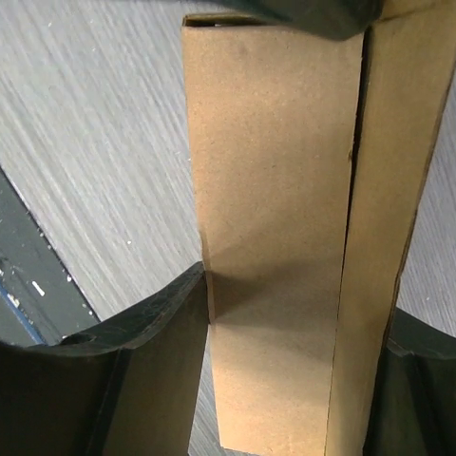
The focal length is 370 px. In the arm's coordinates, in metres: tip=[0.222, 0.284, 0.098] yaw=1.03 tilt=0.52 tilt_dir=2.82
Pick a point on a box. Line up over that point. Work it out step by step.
Box: at (313, 130)
Spot straight below the gripper: (270, 272)
Gap right in the image: about 0.015 m
Gap up in the image: about 0.058 m
Image right, in the arm's axes = (cos(yaw), sin(yaw)) = (cos(1.03), sin(1.03)) = (0.515, 0.857)
Image up, in the arm's axes = (-sin(yaw), cos(yaw)) = (-0.857, 0.515)
Move = gap right * image right + gap up * image up = 0.015 * (0.515, 0.857) + 0.058 * (-0.857, 0.515) = (-0.042, 0.043) m
Target = tip + move = (0.222, 0.284) + (-0.042, 0.043) = (0.180, 0.327) m
Distance to move = sqrt((-0.042)^2 + 0.043^2) = 0.060 m
Lined up already (within 0.02 m)? 0.060 >= 0.02, so no
